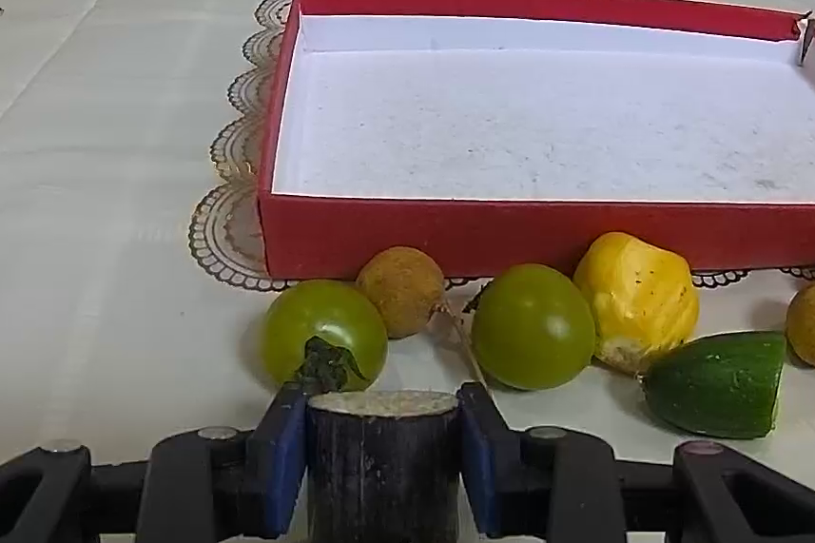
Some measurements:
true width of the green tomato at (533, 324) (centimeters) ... 3.4
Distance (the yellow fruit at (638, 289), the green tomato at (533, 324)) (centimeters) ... 3.9
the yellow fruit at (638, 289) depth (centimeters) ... 20.1
